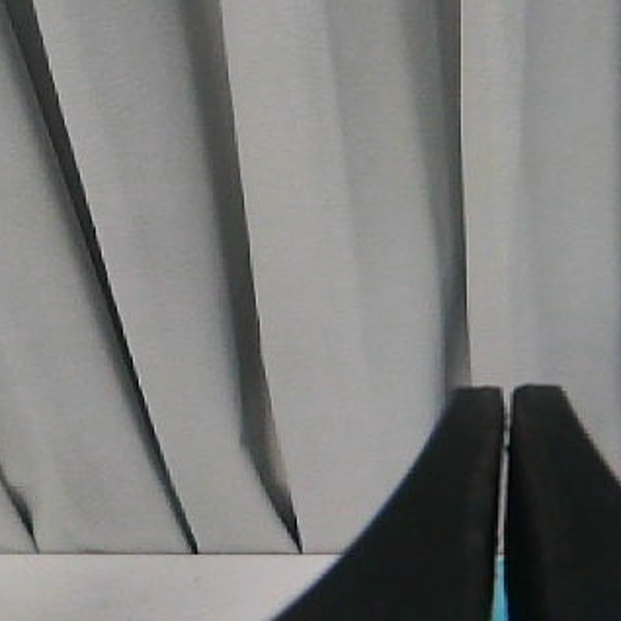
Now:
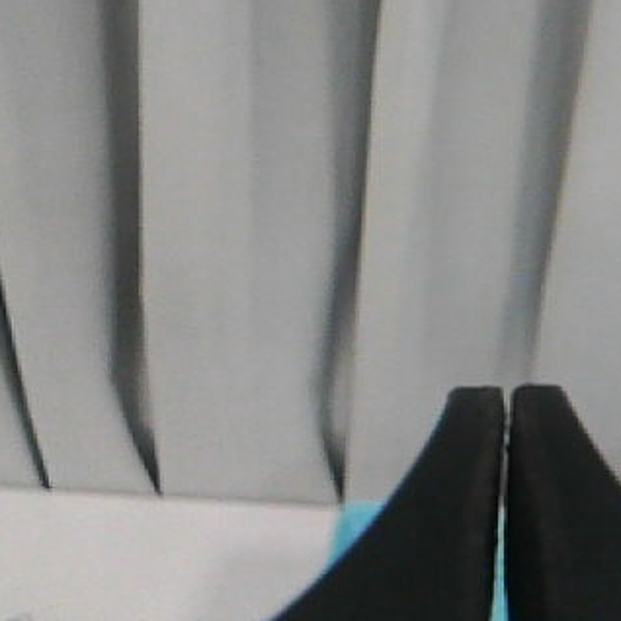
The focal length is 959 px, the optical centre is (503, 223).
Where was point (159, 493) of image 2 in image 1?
[300, 552]
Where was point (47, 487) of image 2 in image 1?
[195, 553]
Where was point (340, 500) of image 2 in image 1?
hidden
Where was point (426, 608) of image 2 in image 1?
on the gripper
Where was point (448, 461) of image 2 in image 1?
on the gripper
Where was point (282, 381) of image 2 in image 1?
[402, 430]
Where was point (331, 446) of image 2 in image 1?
hidden
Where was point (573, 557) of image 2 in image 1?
on the gripper
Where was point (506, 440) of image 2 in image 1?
on the gripper
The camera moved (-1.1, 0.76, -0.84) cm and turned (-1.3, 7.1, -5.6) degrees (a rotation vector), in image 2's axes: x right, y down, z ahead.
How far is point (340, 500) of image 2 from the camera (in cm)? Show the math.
Match in image 1: hidden, so can't triangulate
Depth ≈ 68.6 cm
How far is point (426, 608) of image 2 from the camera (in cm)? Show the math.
Match in image 1: it moves with the camera, so can't triangulate
Depth ≈ 6.9 cm
